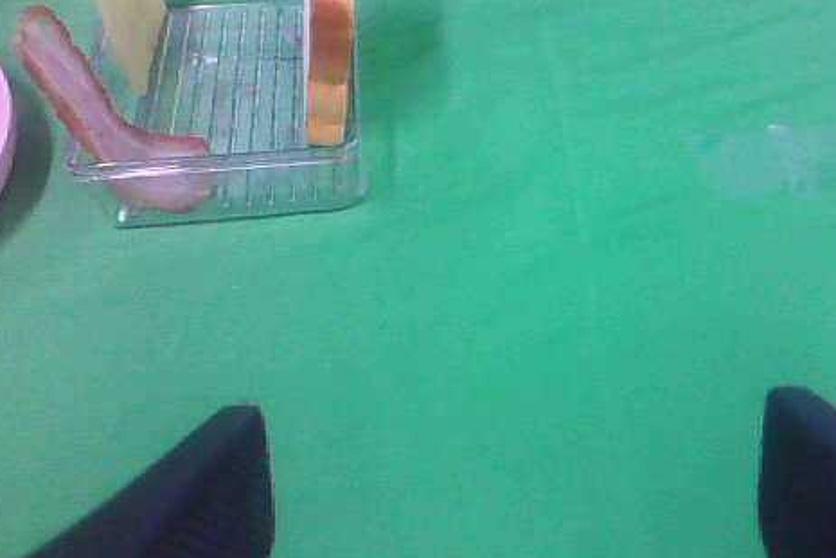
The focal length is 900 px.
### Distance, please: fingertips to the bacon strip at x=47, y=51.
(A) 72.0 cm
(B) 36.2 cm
(B)

